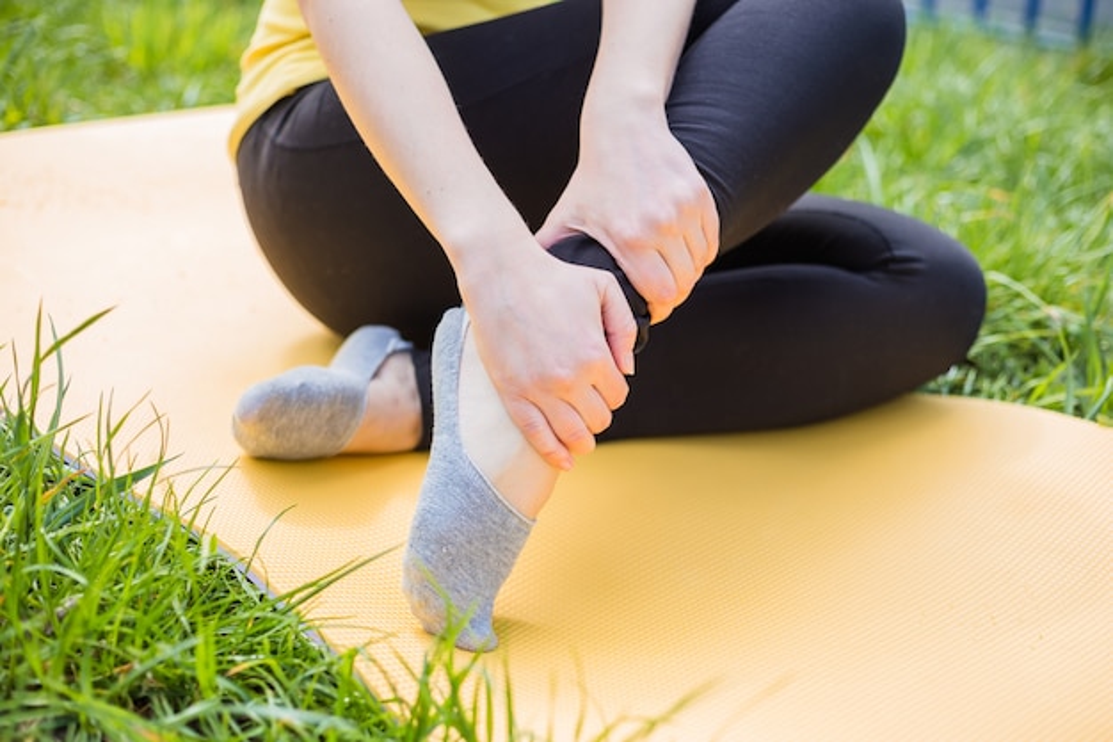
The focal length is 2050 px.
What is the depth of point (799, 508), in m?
1.49
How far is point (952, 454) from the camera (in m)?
1.57
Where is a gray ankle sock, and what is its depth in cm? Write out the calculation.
Location: (459, 520)
Endpoints: (448, 314), (463, 648)
Span in the image = sqrt((463 - 448)**2 + (648 - 314)**2) = 334 px
Actual span ~ 21.0 cm
Distance from the camera = focal length * actual span / span in the image = 2050 * 21.0 / 334 = 128.9 cm
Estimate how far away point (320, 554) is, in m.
1.37
